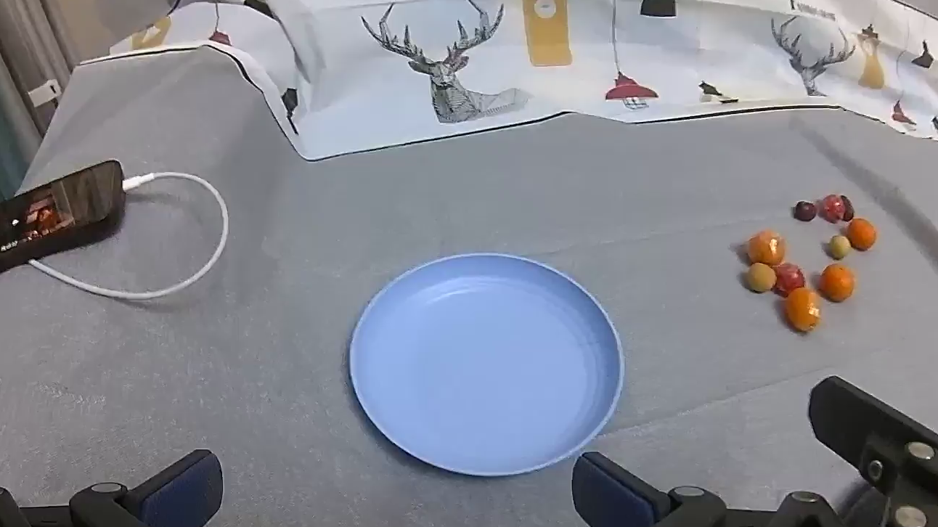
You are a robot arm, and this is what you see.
Would a gripper starting at the left edge of the image have less or more risk of hitting the small yellow fruit seen at (761,278) than one at the right edge?
Answer:
less
If you push the orange seen at (838,282) toward the centre of the photo, on which side of it are you, left or right?
Answer:
right
If the hand sits mid-frame, which side of it, right or left, has more room to spare because of the small yellow fruit seen at (761,278)?
Answer:
left
